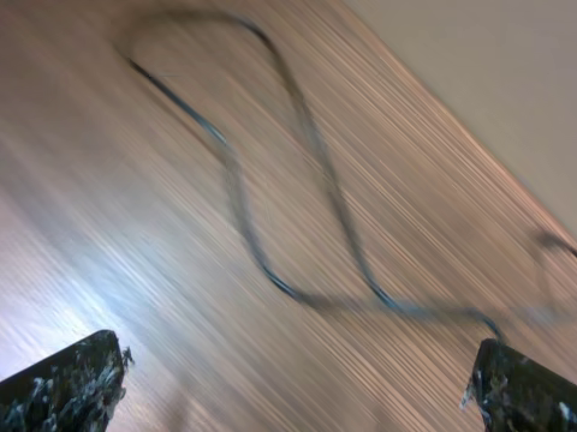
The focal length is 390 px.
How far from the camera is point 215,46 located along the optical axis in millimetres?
267

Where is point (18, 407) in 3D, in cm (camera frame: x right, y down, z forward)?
(-4.3, 3.1, 6.4)

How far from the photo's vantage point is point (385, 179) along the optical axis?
0.859 feet

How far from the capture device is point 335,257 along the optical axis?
0.231 meters

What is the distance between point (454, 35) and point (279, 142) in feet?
0.470

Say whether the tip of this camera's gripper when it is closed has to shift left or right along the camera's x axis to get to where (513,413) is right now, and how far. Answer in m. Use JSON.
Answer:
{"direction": "right", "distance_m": 0.044}

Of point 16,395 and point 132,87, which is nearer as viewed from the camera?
point 16,395

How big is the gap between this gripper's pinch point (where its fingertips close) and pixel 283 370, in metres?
0.115

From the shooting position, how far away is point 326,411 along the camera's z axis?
0.198 meters

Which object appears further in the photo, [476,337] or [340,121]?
[340,121]

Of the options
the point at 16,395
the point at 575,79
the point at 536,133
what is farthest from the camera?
the point at 536,133

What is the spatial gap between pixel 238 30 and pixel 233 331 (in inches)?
8.10

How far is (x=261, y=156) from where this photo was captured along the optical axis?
0.800ft

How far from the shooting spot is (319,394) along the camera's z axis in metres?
0.200

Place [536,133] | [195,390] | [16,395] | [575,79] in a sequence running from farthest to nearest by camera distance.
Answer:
[536,133] > [575,79] > [195,390] > [16,395]

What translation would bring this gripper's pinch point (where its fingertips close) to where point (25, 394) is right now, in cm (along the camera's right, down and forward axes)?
(-4.6, -0.5, -3.0)

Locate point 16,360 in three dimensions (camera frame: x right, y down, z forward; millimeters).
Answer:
(-119, 63, 173)

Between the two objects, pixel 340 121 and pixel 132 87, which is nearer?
pixel 132 87

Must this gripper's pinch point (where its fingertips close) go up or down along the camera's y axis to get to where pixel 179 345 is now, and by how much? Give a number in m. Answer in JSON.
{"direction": "down", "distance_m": 0.029}

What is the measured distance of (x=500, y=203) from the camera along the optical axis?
280mm

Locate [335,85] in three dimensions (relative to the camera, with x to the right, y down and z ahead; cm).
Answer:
(3.5, -9.5, 28.2)

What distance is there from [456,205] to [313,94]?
0.127 metres

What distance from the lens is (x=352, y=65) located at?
29.4cm

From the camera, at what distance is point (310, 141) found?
10.14 inches

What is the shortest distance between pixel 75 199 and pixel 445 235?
8.77 inches

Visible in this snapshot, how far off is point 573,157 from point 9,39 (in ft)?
1.176

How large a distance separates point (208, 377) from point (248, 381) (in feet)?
0.064
